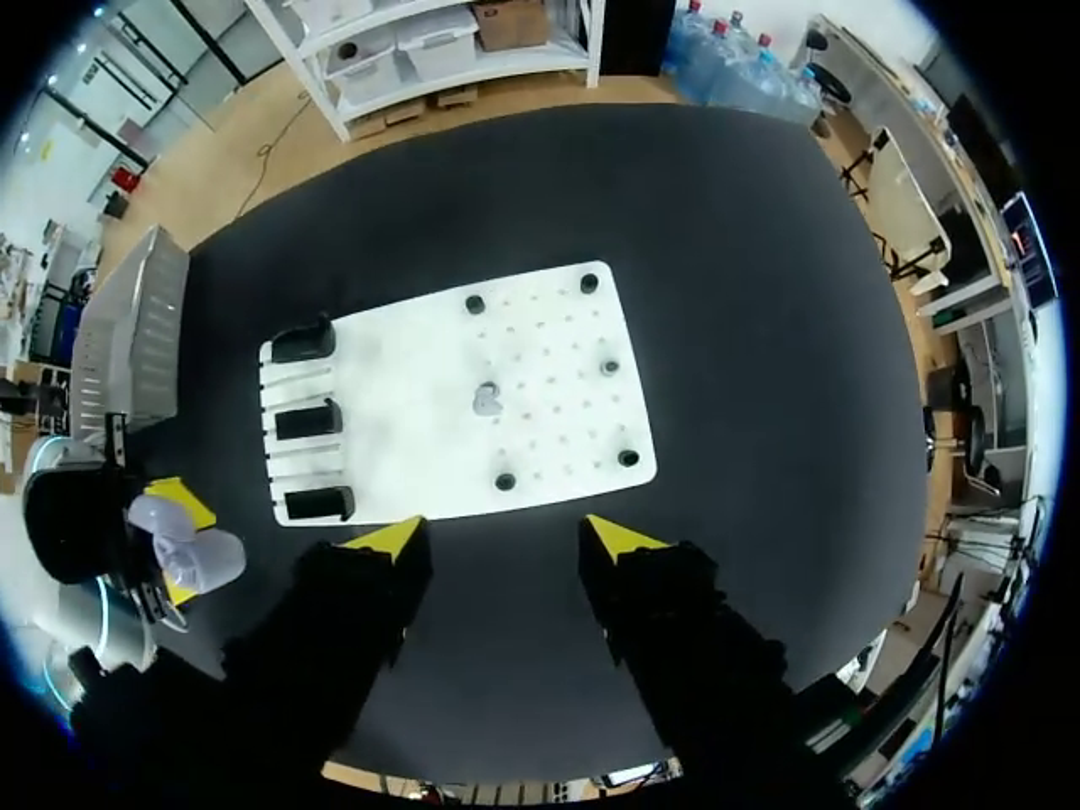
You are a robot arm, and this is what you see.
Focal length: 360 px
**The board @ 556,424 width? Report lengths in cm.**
approximately 15.9 cm

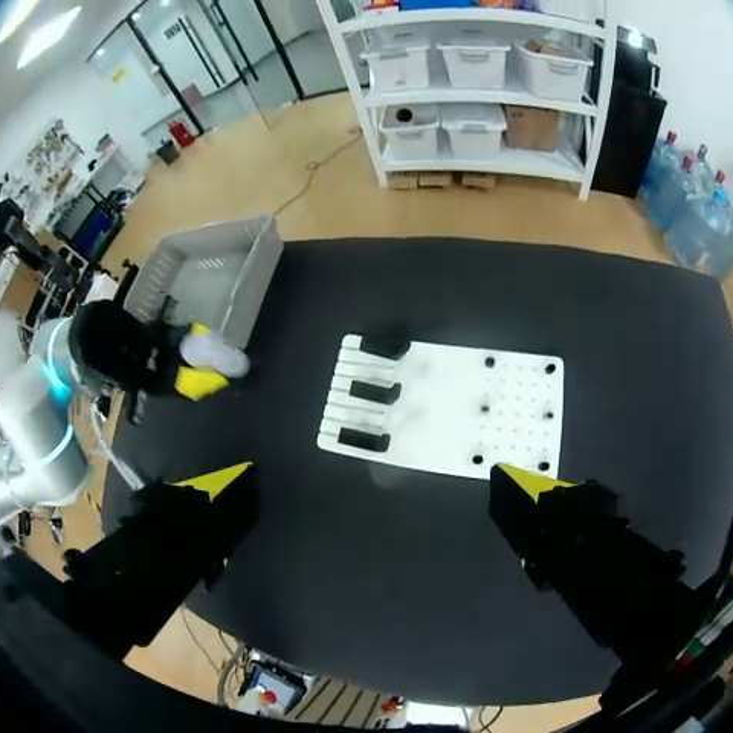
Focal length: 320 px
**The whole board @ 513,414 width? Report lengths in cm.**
approximately 16.0 cm

